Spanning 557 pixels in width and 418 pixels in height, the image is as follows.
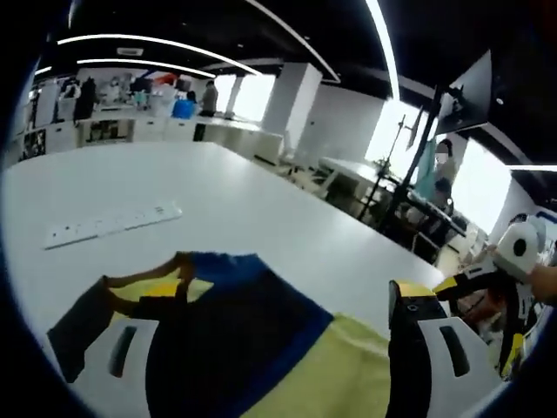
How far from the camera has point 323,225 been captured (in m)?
0.446

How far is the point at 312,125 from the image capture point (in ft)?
15.121

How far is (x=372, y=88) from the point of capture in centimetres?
362.3

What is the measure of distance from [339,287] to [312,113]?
503.9 centimetres

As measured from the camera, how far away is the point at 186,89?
139.19 inches

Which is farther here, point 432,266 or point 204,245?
point 432,266

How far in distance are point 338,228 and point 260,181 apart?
28.8cm

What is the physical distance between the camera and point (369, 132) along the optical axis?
12.943 feet

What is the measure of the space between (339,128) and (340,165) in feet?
9.353

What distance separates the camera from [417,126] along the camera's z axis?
3.468 ft

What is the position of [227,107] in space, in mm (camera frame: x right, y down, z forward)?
(-1909, -3153, 5177)

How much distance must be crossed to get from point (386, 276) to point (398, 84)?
3822 millimetres

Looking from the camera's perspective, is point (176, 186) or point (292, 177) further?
point (292, 177)

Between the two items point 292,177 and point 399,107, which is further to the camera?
point 399,107

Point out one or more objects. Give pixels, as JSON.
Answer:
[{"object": "white power strip", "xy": [113, 224]}]

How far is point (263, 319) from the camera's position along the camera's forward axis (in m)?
0.175

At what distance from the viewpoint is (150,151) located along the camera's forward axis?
0.525m

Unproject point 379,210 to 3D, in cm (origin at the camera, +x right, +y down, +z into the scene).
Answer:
(115.5, 6.5, 210.7)
